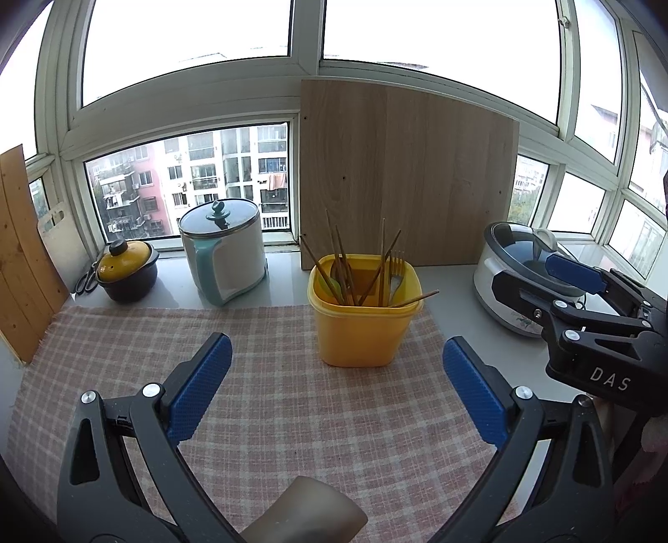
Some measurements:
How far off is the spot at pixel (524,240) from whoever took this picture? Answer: approx. 48 cm
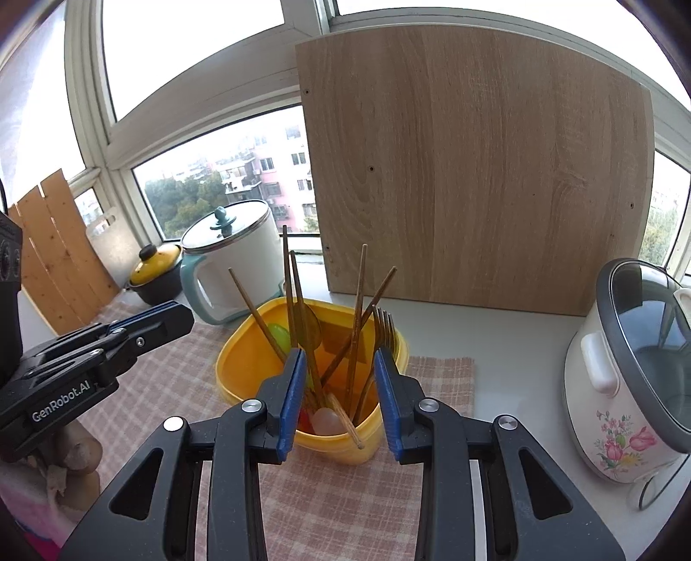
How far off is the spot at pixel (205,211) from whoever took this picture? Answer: approx. 62 cm
